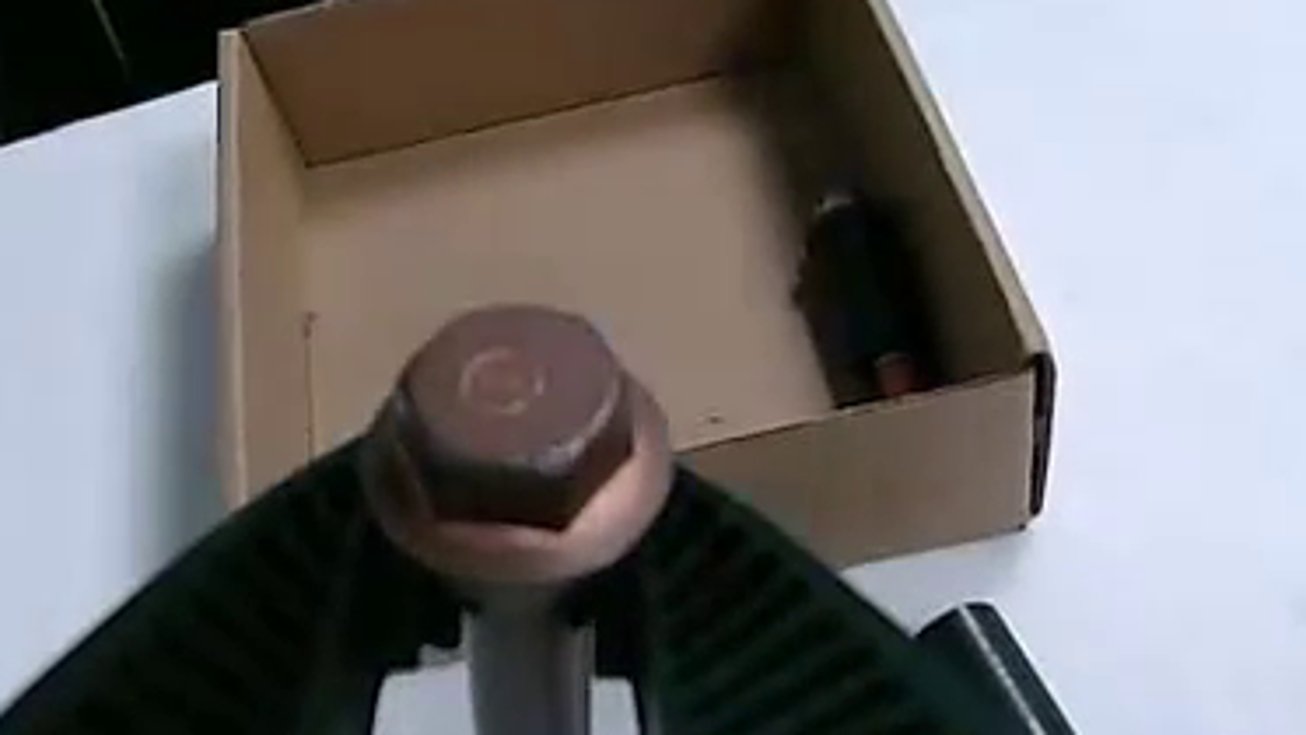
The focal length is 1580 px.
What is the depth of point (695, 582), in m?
0.111
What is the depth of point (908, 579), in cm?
31.8
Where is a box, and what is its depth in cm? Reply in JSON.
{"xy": [603, 131], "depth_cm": 42.2}
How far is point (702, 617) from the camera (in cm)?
10.7
